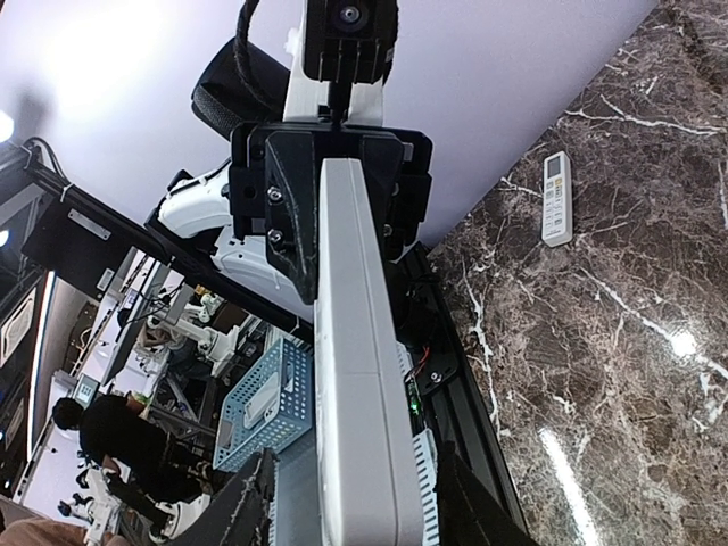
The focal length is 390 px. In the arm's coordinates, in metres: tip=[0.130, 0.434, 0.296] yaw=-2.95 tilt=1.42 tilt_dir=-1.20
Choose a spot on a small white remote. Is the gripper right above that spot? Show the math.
Small white remote: at (557, 228)
Where the gripper would land: (634, 521)
Gap right in the image ≈ 0.062 m (measured in the arm's xy plane; from this camera angle, the point appears left of the landing spot)
Gap up in the image ≈ 0.325 m
Image right, in the arm's axes = (cos(yaw), sin(yaw)) = (cos(-2.95), sin(-2.95)) = (-0.982, -0.190)
Image up, in the arm's axes = (-sin(yaw), cos(yaw)) = (0.190, -0.982)
Move = gap right × image right + gap up × image up = 0.062 × (-0.982, -0.190) + 0.325 × (0.190, -0.982) = (0.001, -0.331) m
Target = tip + move = (0.130, 0.434) + (0.001, -0.331) = (0.131, 0.103) m
Distance to move = √(0.001² + (-0.331)²) = 0.331 m
Lined up (within 0.02 m)? 0.331 ≥ 0.02, so no
